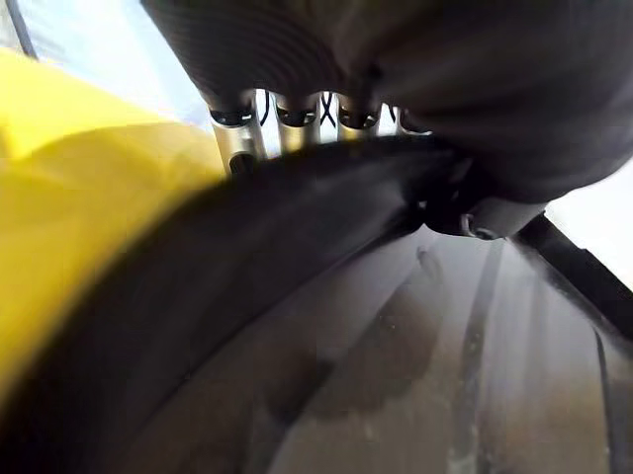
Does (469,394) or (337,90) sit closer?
(337,90)

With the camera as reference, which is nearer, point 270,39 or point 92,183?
point 270,39

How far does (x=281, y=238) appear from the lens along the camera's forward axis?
0.074 meters

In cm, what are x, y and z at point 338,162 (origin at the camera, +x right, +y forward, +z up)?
(0.4, 7.1, 2.1)

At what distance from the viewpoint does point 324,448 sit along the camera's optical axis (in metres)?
0.077

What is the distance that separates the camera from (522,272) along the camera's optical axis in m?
0.172

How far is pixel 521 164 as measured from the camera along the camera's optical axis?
0.236 feet

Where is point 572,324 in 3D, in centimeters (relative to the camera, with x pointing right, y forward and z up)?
(13.2, 16.5, -3.7)

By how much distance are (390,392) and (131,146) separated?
13.7 cm

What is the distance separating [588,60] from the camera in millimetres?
65

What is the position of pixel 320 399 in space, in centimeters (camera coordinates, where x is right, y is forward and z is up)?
(-0.1, 14.8, -6.9)

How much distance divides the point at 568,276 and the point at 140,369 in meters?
0.238

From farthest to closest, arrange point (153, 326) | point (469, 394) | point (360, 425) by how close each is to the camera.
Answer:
point (469, 394)
point (360, 425)
point (153, 326)

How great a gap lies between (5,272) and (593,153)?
0.415ft

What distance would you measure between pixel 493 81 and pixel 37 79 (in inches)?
5.58

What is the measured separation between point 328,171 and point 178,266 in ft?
0.127

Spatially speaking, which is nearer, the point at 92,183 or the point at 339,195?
the point at 339,195

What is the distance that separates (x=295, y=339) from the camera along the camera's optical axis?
0.118 meters

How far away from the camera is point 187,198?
0.070 m

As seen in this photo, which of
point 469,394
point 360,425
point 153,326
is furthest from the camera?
point 469,394

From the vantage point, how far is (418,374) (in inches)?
4.24

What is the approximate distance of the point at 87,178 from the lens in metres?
0.138

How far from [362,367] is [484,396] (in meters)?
0.048
